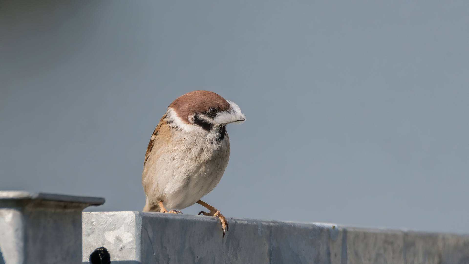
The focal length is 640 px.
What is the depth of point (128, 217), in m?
0.209
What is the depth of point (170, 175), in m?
0.298
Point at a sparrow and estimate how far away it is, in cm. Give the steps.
Location: (189, 152)
Endpoints: (165, 212), (212, 92)
Size in pixels = sqrt((212 - 165)**2 + (212 - 92)**2) = 129 px
Real size ~ 6.0 cm
Depth = focal length * real size / size in pixels = 640 * 6.0 / 129 = 29.8 cm
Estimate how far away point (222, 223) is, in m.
0.239
